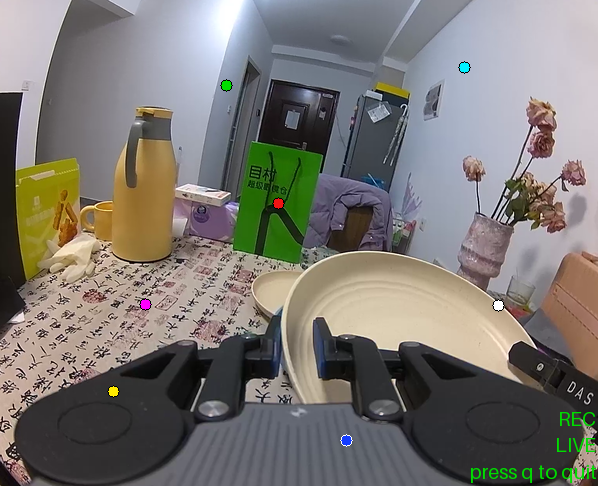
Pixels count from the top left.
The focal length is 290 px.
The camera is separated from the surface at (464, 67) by 1596 millimetres.
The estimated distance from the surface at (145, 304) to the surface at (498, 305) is 477 millimetres.
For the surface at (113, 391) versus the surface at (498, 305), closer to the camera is the surface at (113, 391).
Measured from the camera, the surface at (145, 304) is 424 millimetres away.
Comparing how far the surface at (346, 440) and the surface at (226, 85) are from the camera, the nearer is the surface at (346, 440).
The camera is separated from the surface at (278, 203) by 699 millimetres.
